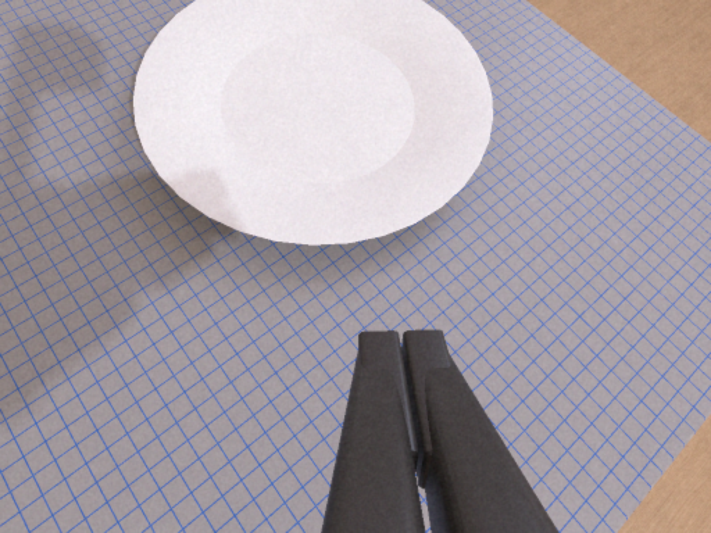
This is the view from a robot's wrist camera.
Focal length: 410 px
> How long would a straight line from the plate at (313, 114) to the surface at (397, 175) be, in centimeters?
Roughly 7.1 centimeters
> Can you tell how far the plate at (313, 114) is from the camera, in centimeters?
Roughly 26.5 centimeters
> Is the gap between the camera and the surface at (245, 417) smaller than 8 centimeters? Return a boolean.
False
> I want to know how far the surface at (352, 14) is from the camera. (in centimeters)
Roughly 29.5 centimeters
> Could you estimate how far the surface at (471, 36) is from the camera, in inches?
Roughly 12.2 inches
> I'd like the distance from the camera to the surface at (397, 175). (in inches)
Roughly 9.7 inches
